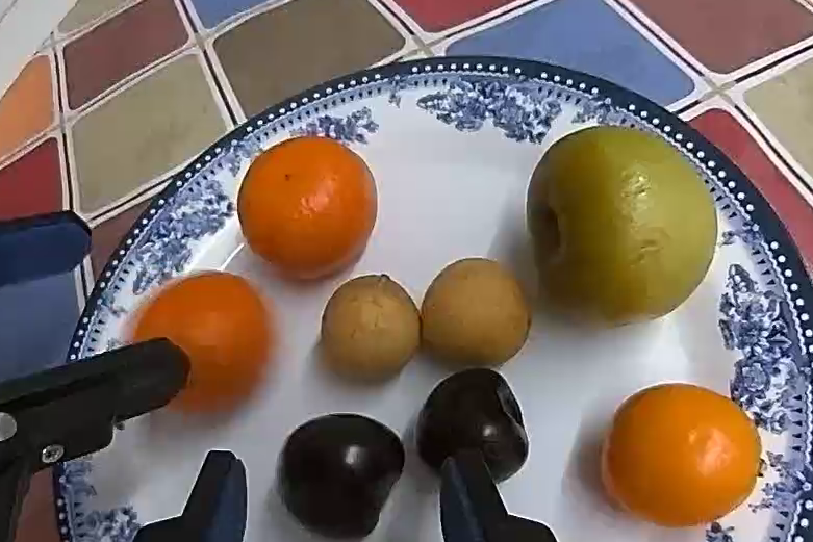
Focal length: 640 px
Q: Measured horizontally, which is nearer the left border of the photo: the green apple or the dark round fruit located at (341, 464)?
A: the dark round fruit
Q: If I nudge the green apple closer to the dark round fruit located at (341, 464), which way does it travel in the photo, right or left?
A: left
